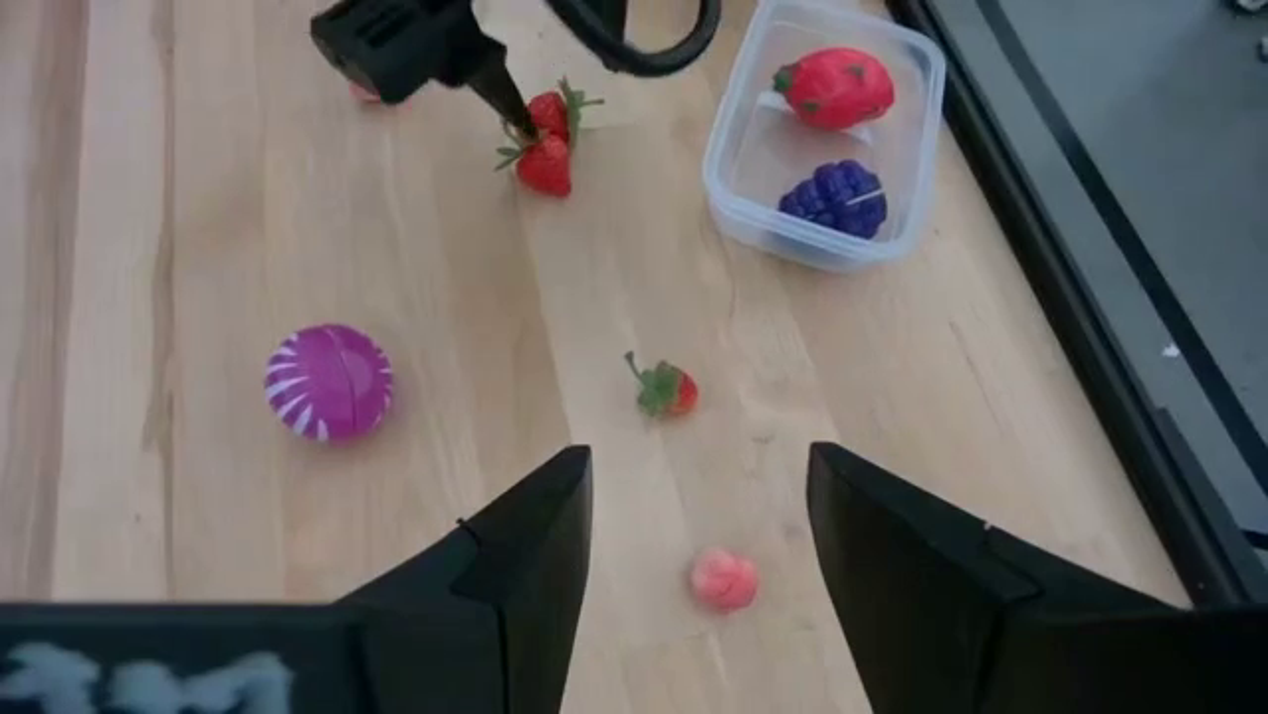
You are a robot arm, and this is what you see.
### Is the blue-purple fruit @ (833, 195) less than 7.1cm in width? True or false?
true

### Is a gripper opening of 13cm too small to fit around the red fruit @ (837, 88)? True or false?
false

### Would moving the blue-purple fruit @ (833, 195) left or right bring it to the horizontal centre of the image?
left

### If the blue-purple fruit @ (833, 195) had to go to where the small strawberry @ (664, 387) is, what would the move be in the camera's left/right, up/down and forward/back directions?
left 9.3cm, down 10.5cm, back 2.1cm

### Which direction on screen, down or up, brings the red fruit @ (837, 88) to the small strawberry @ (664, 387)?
down

